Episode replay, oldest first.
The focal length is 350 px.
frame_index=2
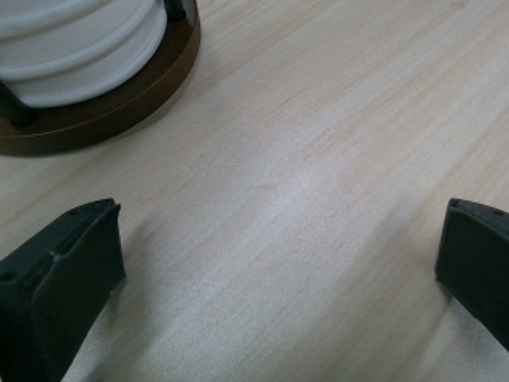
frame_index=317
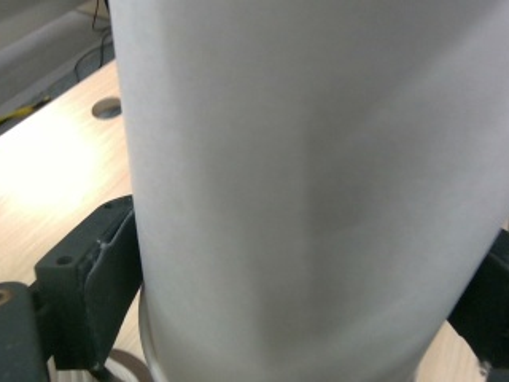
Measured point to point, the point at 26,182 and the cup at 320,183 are 0.443 meters apart.
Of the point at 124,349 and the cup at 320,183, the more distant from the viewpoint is the point at 124,349.
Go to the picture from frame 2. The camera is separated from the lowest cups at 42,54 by 0.098 meters.
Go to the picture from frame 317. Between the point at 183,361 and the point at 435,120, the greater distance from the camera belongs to the point at 183,361.
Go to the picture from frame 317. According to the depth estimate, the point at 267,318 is 0.061 meters from the camera.
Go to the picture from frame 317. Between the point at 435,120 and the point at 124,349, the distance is 0.315 meters.
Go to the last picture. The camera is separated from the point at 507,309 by 0.066 meters.
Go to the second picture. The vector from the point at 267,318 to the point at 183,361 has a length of 0.026 meters.
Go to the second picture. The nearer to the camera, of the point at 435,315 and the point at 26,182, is the point at 435,315.
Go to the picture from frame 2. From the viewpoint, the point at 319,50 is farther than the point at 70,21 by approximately 0.052 meters.
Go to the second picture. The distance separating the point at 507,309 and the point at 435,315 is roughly 0.013 meters.
